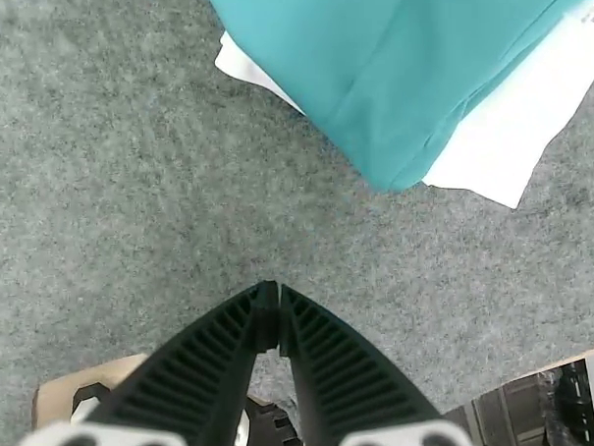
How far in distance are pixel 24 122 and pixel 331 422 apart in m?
0.214

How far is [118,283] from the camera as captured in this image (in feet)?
0.804

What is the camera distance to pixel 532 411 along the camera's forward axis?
3.684 ft

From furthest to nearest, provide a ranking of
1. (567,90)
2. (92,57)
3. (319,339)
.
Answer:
(92,57) → (567,90) → (319,339)

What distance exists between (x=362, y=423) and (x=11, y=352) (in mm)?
247

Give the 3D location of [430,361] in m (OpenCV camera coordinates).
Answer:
(0.080, 0.082, 0.262)

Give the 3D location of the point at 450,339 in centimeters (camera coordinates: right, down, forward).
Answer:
(9.1, 6.9, 26.1)

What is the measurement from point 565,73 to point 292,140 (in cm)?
12.4

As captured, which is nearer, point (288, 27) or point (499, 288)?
point (288, 27)

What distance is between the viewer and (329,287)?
24.8 centimetres

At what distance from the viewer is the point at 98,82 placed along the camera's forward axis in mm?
216

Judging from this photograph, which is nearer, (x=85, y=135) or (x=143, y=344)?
(x=85, y=135)

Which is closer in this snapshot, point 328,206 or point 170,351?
point 170,351

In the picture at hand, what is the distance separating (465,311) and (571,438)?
1.105 m

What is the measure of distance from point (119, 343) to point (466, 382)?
0.206 metres

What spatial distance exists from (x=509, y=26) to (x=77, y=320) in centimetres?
25.1

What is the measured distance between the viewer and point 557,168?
240 millimetres

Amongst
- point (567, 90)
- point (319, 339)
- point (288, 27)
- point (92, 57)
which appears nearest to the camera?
point (319, 339)

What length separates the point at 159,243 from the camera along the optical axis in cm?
24.0

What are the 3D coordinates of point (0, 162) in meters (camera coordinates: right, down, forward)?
(-0.148, -0.030, 0.225)

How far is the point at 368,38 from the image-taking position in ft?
0.513

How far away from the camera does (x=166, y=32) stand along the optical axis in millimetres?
212

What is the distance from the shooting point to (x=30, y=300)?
24.6cm
